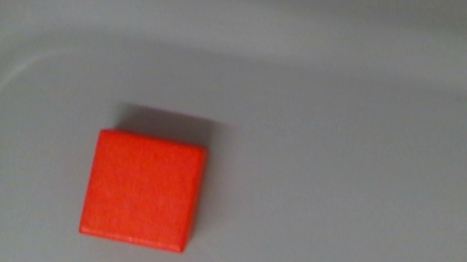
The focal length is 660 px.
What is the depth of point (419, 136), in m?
0.294
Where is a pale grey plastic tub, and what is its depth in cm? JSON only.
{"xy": [384, 37], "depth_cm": 29.2}
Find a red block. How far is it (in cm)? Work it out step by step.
Location: (145, 181)
Endpoints: (90, 180), (196, 201)
Size in pixels = √((196 - 90)² + (201 - 180)²) = 108 px
Actual size ≈ 4.5 cm
Depth = focal length × actual size / size in pixels = 660 × 4.5 / 108 = 27.5 cm
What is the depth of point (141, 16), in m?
0.294
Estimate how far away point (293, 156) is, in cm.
29.5
